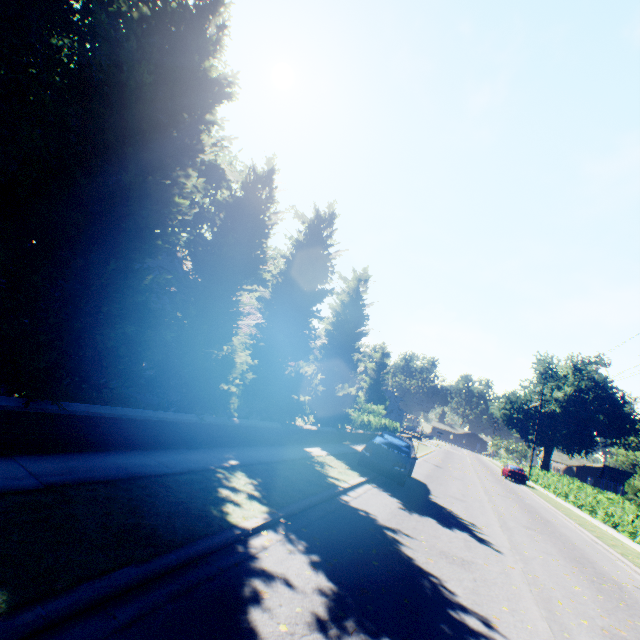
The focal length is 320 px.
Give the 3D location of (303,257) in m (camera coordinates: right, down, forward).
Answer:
(-0.74, -2.80, 14.36)

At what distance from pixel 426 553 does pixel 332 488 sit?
110 inches

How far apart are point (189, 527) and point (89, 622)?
1751 millimetres

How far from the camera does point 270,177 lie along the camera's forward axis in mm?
10664

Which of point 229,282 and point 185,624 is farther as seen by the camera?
point 229,282

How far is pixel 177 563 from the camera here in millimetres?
3686

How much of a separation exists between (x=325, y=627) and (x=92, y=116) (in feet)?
27.6

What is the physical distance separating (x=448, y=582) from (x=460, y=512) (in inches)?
262

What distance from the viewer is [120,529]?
387 centimetres

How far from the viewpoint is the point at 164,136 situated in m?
7.24

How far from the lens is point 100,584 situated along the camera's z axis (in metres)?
2.96

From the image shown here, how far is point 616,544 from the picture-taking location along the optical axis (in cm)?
1470

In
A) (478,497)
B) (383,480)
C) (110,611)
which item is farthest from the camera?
(478,497)

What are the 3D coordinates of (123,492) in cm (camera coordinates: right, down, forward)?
(-293, 257, 477)

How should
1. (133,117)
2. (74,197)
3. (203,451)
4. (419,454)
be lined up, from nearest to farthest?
(74,197), (133,117), (203,451), (419,454)

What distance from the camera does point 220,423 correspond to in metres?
9.09

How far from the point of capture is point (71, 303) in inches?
233

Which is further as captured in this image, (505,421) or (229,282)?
(505,421)

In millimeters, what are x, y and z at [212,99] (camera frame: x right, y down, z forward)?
(-2516, -5160, 7488)

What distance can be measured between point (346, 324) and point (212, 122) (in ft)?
47.1

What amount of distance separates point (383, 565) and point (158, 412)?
5.53 meters

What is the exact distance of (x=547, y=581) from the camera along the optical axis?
7.21 metres

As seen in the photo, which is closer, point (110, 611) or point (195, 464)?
point (110, 611)
